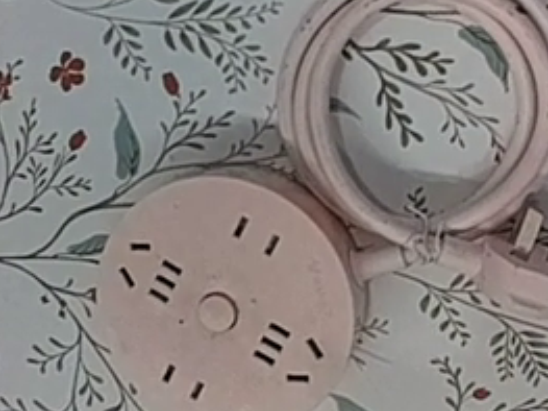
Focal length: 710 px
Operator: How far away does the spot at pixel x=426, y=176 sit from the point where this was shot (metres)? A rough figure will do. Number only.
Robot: 0.26
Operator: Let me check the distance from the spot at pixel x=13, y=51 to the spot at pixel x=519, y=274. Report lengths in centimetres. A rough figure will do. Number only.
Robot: 23
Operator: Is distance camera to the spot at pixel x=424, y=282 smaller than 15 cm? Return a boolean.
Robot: False
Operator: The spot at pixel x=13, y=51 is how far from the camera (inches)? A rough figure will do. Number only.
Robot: 12
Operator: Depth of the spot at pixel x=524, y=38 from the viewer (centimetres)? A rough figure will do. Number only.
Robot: 23
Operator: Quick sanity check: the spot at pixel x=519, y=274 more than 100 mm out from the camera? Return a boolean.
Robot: True
